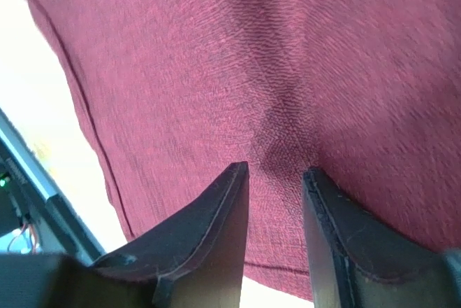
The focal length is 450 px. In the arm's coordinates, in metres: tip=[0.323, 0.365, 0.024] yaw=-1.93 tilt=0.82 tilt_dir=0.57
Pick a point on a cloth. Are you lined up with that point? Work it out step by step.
Cloth: pixel (281, 12)
Going straight down, the gripper lands at: (285, 169)
Offset right in the image ≈ 0.000 m
Offset up in the image ≈ 0.052 m
Image right, in the arm's axes = (cos(yaw), sin(yaw)) = (cos(-1.93), sin(-1.93)) = (-0.352, -0.936)
Image up, in the arm's axes = (-sin(yaw), cos(yaw)) = (0.936, -0.352)
Move = offset right * image right + offset up * image up = 0.000 * (-0.352, -0.936) + 0.052 * (0.936, -0.352) = (0.049, -0.018) m
New position = tip + move = (0.323, 0.365) + (0.049, -0.018) = (0.372, 0.347) m
Length of the move = sqrt(0.049^2 + (-0.018)^2) = 0.052 m
Lined up (within 0.02 m)? 0.052 >= 0.02, so no
